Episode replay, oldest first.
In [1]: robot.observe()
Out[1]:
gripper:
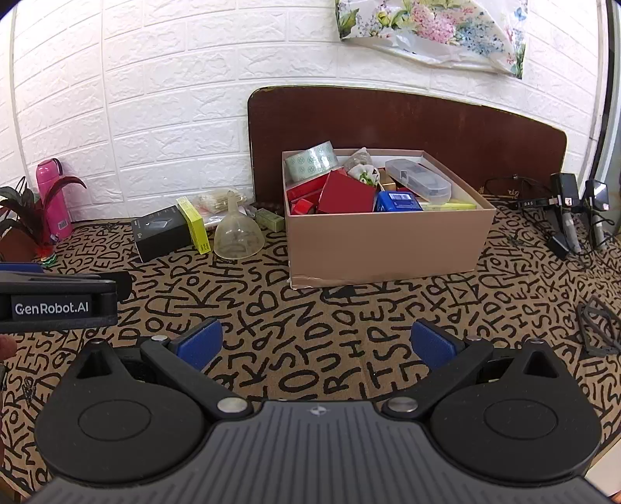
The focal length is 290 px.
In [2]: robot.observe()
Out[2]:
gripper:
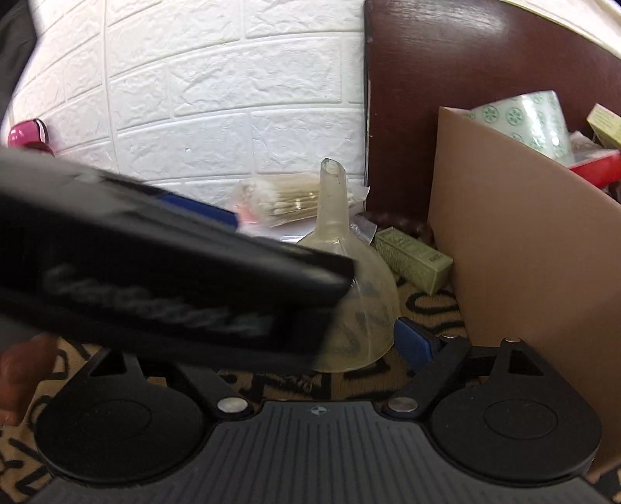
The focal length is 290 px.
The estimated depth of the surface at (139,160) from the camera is 12 inches.
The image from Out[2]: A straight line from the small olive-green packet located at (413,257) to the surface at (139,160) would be 13 inches long.
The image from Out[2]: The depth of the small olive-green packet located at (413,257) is 8 inches.
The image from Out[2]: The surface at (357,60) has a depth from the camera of 9 inches.
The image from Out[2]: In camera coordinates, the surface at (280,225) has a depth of 9 inches.
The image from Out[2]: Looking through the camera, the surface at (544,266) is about 3 inches away.
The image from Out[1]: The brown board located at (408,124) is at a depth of 21 inches.
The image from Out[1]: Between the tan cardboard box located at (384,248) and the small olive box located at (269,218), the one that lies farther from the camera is the small olive box.
